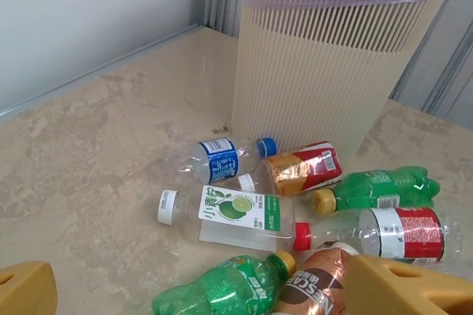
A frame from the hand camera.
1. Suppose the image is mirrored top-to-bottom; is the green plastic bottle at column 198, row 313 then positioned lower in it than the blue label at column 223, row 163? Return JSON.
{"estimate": "no"}
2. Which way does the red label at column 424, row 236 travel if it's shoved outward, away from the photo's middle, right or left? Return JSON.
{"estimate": "right"}
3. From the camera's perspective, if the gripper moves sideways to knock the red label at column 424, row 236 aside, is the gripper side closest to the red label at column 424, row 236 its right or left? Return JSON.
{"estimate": "right"}
